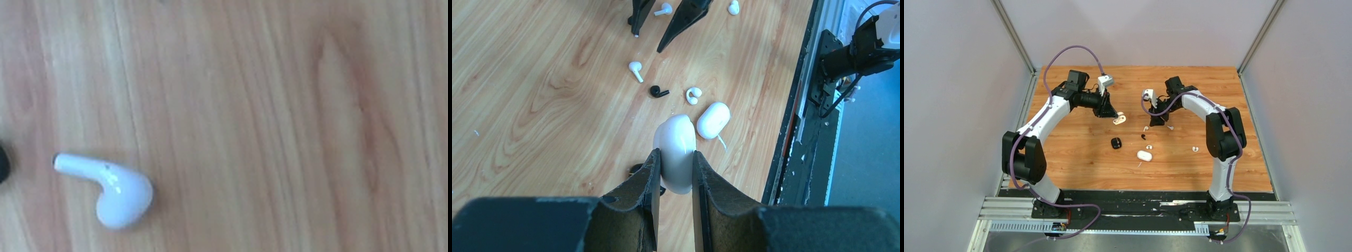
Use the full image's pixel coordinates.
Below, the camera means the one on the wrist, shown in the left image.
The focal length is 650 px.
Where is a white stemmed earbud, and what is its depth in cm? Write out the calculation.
Location: (109, 189)
Edge pixels: (88, 157), (139, 219)
Apparent size = √((139 − 88)² + (219 − 157)²) = 80 px
Real size ≈ 2.4 cm
Distance = focal length × real size / apparent size = 650 × 2.4 / 80 = 19.5 cm
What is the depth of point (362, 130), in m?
0.188
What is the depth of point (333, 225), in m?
0.191
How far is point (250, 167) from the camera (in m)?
0.193
